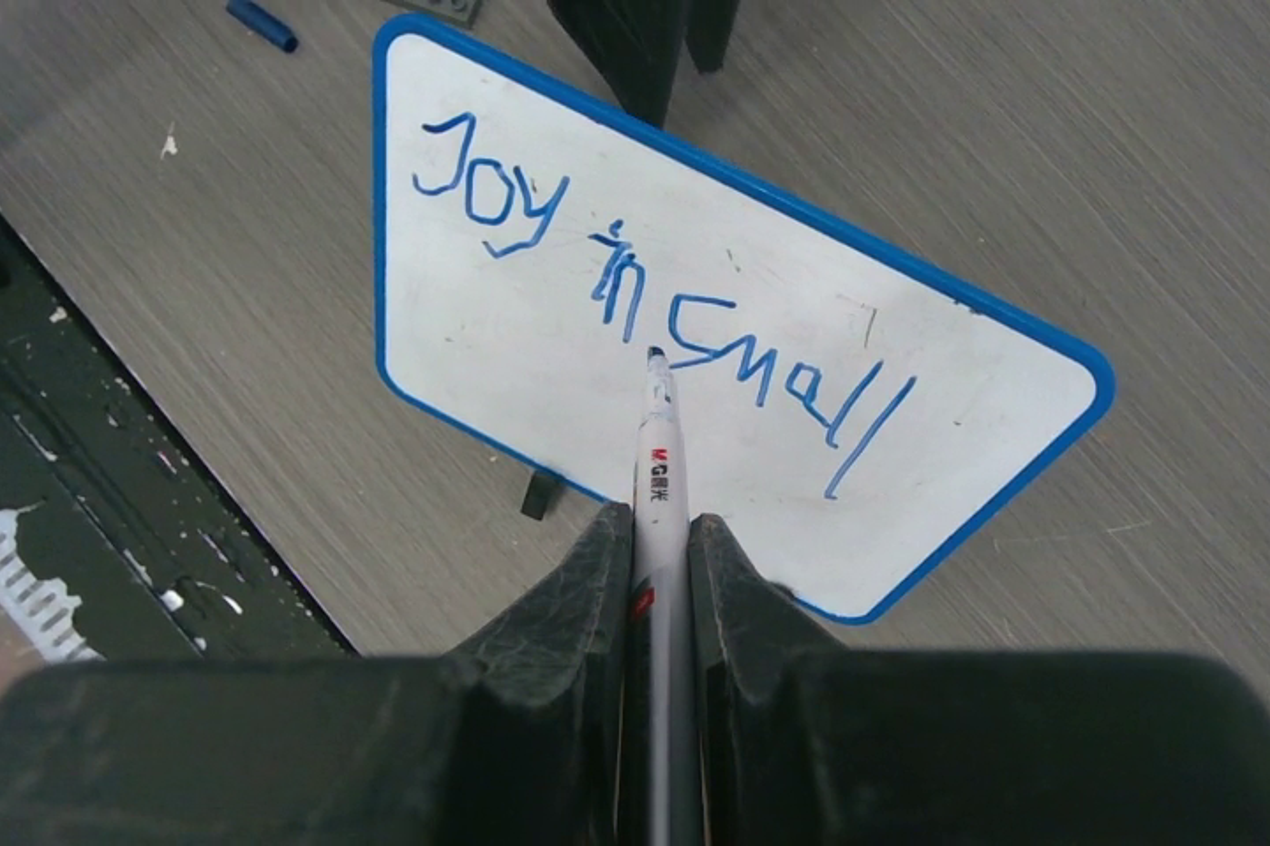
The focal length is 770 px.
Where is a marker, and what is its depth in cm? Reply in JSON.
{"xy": [658, 806], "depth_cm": 9.0}
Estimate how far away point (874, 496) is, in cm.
34.3
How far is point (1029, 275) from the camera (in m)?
0.46
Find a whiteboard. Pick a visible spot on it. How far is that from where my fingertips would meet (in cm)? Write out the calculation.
Where the fingertips would meet: pixel (663, 525), depth ≈ 14.9 cm
Whiteboard: pixel (581, 245), depth ≈ 30.7 cm
Ahead = object depth - fingertip depth = 30.7 - 14.9 = 15.8 cm
Right of the fingertips ≈ -3.6 cm
Down from the fingertips ≈ -9.3 cm
Distance = √(ahead² + right² + down²) = √(15.8² + (-3.6)² + (-9.3)²) = 18.7 cm
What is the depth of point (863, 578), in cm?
38.5
